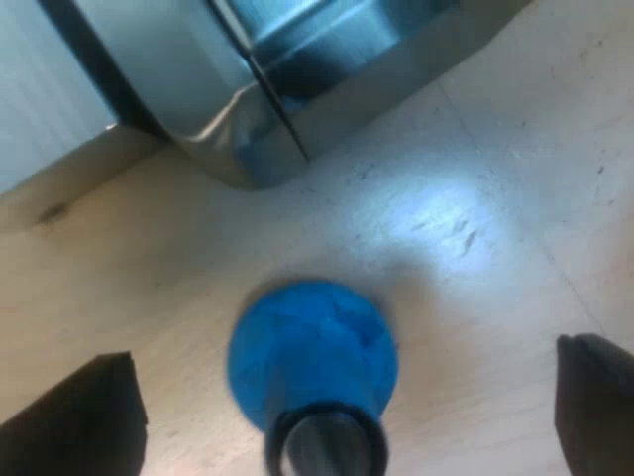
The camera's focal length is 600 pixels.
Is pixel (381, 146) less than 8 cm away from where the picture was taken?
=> No.
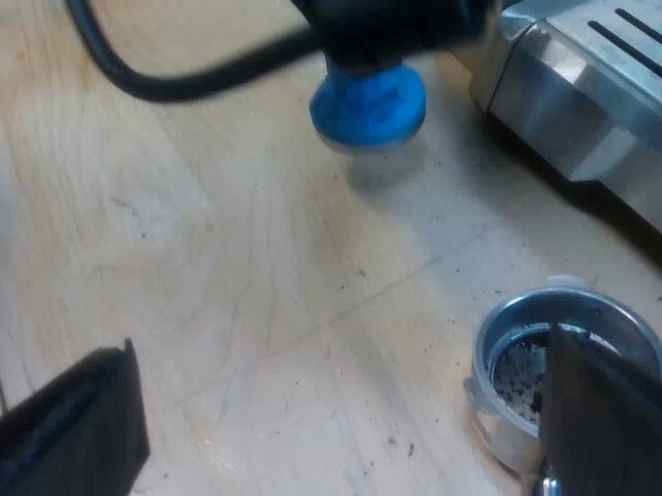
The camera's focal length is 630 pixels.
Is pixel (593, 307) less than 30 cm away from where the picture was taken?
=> Yes.
